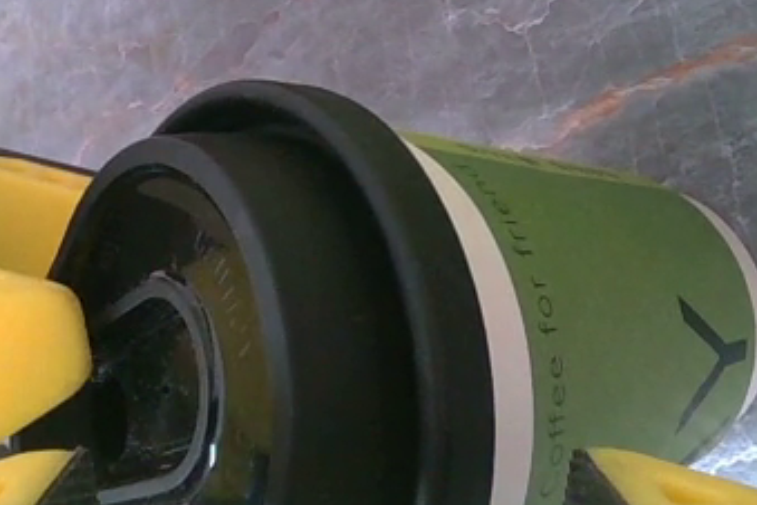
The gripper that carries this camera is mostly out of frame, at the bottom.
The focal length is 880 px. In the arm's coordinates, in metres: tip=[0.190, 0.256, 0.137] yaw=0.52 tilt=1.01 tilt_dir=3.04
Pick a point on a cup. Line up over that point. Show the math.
Cup: pixel (586, 302)
Spot straight below the gripper: (392, 473)
Gap right in the picture ≈ -0.003 m
Gap up in the picture ≈ 0.017 m
Picture right, in the arm's axes = (cos(yaw), sin(yaw)) = (cos(0.52), sin(0.52)) = (0.868, 0.497)
Picture up, in the arm's axes = (-sin(yaw), cos(yaw)) = (-0.497, 0.868)
Move = gap right × picture right + gap up × picture up = -0.003 × (0.868, 0.497) + 0.017 × (-0.497, 0.868) = (-0.011, 0.013) m
New position = tip + move = (0.190, 0.256) + (-0.011, 0.013) = (0.179, 0.269) m
Distance to move = √((-0.011)² + 0.013²) = 0.017 m
Lined up already (within 0.02 m)? 0.017 < 0.02, so yes
